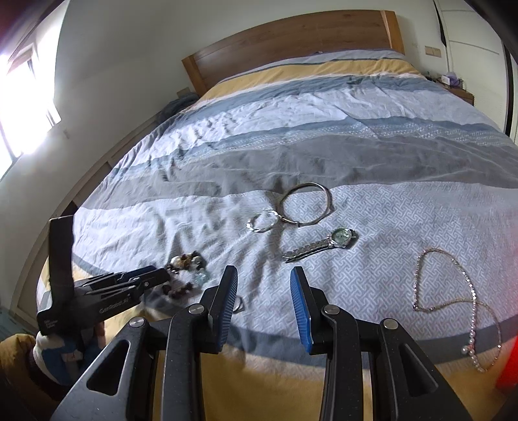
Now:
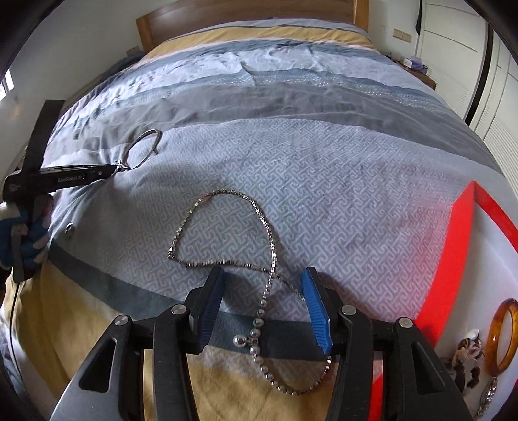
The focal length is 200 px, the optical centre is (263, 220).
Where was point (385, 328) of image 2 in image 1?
on the gripper
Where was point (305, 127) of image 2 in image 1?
[452, 189]
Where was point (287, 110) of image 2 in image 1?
[429, 171]
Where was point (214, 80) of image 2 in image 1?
[327, 128]
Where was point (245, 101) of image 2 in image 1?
[391, 159]
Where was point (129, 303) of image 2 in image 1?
hidden
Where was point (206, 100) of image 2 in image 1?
[351, 154]
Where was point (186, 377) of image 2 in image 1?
on the gripper
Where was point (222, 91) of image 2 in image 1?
[355, 143]
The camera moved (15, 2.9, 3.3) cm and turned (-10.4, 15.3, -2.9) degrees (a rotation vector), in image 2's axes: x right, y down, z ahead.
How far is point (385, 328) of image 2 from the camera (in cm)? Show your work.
In image 1: it moves with the camera, so can't triangulate
Depth by eye: about 6.5 cm
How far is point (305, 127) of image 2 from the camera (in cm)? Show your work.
In image 1: (452, 189)
Lens distortion: too large to triangulate
Depth by eye: about 18.2 cm
